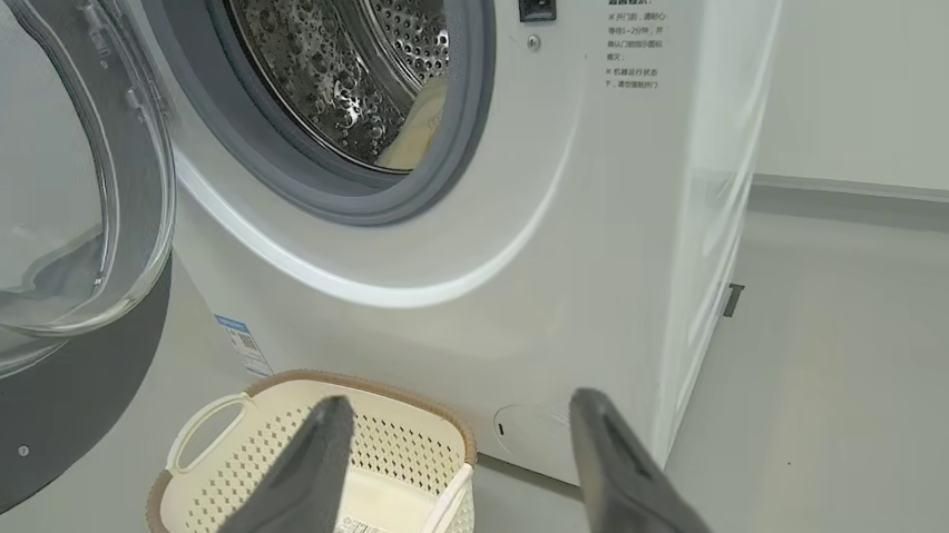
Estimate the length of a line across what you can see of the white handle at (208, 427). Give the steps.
Physical size ≈ 10.1 cm
Opposite edges: (167, 469), (242, 393)
Apparent size = √((242 - 167)² + (469 - 393)²) = 107 px
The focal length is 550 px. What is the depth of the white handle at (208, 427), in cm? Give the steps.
Depth = focal length · physical size / apparent size = 550 · 10.1 / 107 = 51.9 cm
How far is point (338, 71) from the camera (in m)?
0.634
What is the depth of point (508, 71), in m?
0.342
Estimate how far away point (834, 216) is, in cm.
92.3
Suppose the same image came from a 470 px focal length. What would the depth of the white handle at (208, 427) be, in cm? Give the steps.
Depth = focal length · physical size / apparent size = 470 · 10.1 / 107 = 44.4 cm
